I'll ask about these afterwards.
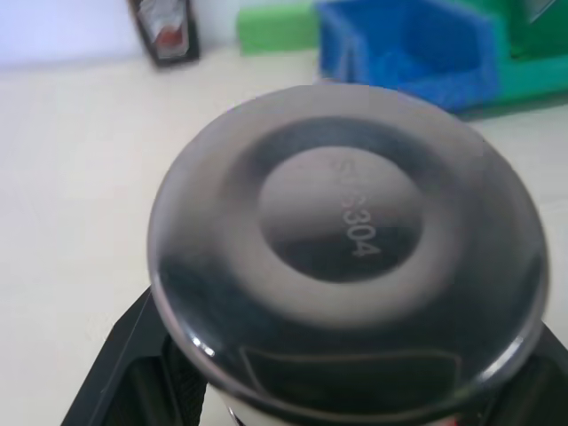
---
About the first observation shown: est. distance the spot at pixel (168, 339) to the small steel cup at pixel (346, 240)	4 cm
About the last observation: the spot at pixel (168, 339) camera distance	6 cm
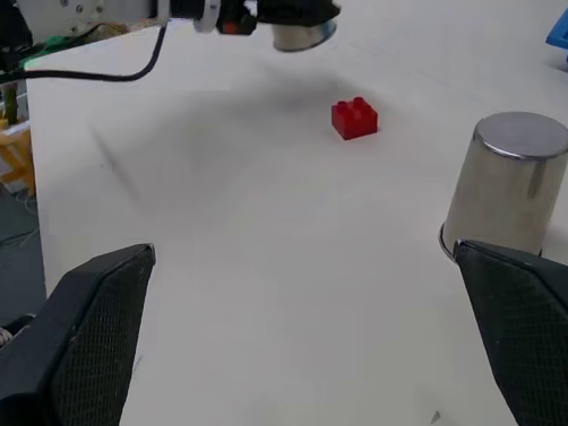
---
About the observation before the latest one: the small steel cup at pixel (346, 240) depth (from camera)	6 cm
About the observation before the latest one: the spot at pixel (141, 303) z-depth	7 cm
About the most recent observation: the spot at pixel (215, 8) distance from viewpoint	34 cm
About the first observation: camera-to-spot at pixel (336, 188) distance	6 cm
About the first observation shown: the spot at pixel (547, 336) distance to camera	6 cm
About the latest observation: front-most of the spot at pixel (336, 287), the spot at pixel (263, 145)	The spot at pixel (336, 287)
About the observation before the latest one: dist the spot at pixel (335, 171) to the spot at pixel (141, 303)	5 cm
